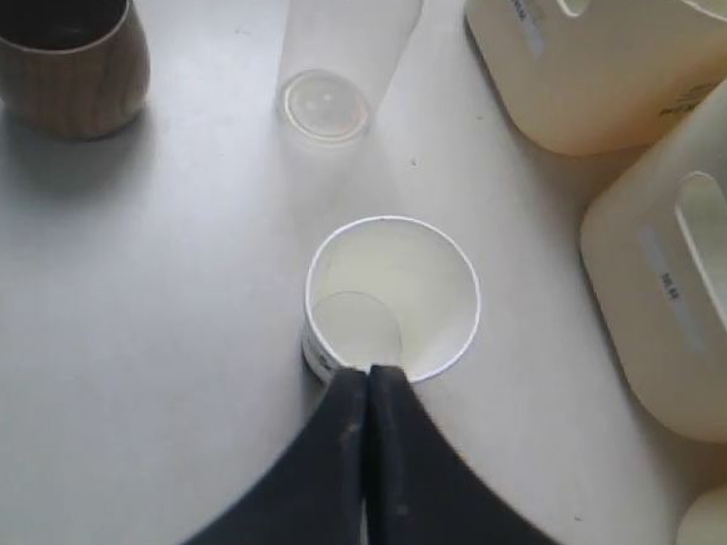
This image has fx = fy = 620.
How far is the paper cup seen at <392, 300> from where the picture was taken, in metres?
Approximately 0.328 metres.
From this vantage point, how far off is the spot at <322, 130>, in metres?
Estimated at 0.353 metres.
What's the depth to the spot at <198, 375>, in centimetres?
30.4 centimetres from the camera.
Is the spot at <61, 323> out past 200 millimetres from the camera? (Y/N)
Y
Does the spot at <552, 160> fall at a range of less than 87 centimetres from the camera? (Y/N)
Y
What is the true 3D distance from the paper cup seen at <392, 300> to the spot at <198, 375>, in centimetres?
~10.4 centimetres
